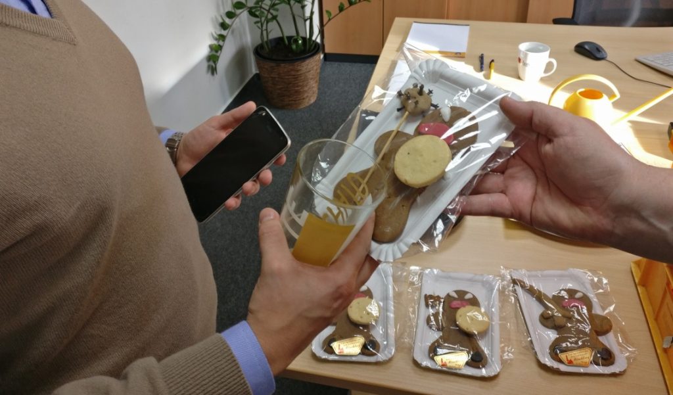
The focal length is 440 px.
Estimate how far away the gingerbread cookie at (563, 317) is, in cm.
82.1
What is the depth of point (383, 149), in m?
0.75
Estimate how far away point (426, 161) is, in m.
0.71
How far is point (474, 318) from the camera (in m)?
0.83
